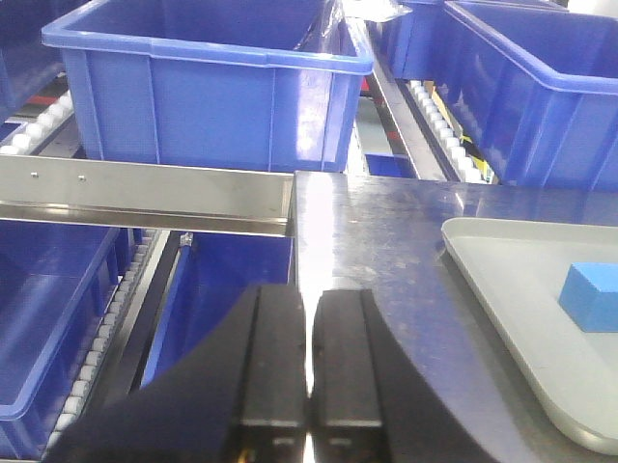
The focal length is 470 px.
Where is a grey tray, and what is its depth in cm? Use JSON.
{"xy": [514, 262], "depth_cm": 41.1}
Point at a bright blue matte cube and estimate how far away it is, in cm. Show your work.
Location: (589, 296)
Edges: (588, 262), (588, 331)
Apparent size = 331 - 262 = 69 px
Real size ~ 4.7 cm
Depth = focal length * real size / apparent size = 470 * 4.7 / 69 = 32.0 cm
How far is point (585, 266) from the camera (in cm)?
34.0
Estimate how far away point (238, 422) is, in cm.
7.1
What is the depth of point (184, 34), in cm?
89.3
